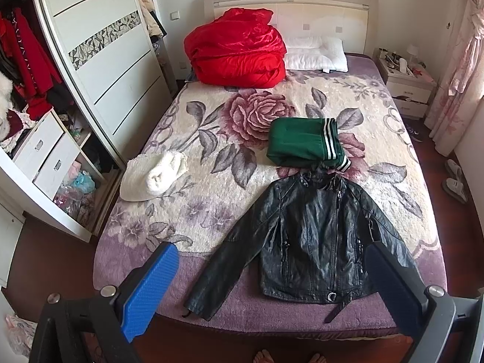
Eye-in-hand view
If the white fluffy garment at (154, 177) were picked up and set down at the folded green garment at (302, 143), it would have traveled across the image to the right.
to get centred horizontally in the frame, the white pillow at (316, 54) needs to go left.
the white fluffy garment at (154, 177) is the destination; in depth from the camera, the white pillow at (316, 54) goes closer
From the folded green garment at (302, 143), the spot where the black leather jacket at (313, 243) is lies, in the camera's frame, 13 millimetres to the right, 424 millimetres down and 264 millimetres back.
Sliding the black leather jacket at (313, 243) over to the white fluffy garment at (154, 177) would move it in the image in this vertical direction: up.
